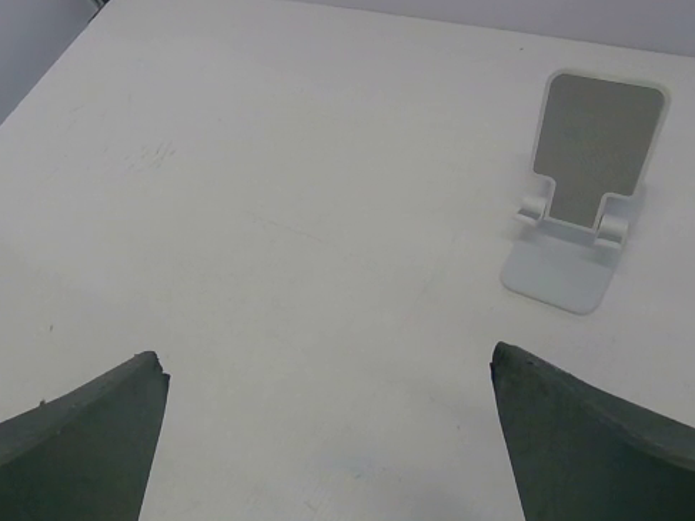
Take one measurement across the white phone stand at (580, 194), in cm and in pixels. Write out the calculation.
Real size: about 14.3 cm
Endpoints: (550, 303), (612, 79)
Size in pixels = sqrt((612 - 550)^2 + (303 - 79)^2) = 232 px
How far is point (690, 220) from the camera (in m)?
0.372
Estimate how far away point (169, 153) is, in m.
0.561
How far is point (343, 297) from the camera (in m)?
0.424
